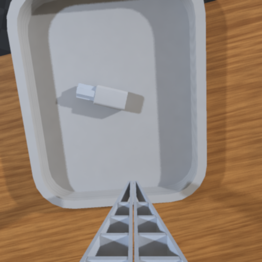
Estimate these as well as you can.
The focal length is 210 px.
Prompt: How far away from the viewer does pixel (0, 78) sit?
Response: About 177 mm.

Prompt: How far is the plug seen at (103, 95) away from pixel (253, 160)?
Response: About 149 mm.

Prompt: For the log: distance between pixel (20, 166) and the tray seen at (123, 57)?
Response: About 137 mm.

